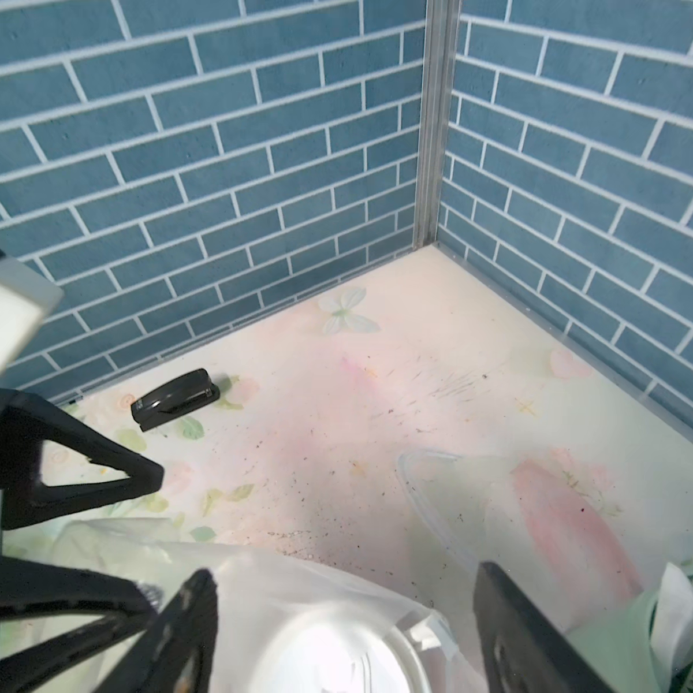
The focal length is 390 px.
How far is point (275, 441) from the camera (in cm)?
47.9
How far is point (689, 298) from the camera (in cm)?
41.1
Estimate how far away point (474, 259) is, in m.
0.675
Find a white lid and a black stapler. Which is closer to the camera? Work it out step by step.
White lid: at (333, 653), depth ≈ 18.0 cm
Black stapler: at (175, 399), depth ≈ 49.6 cm
Compare the depths: 18.0 < 49.6
Closer to the camera: white lid
